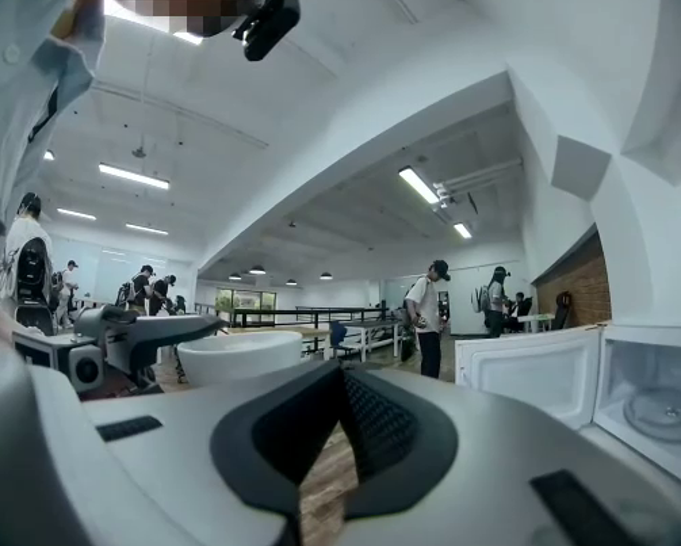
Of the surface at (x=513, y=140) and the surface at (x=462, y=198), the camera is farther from the surface at (x=462, y=198).
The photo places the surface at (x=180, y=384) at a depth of 2.1 m.
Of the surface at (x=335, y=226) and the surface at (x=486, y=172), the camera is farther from the surface at (x=335, y=226).
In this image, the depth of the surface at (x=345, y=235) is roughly 5.4 m.
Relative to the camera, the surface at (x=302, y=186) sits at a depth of 1.6 m.
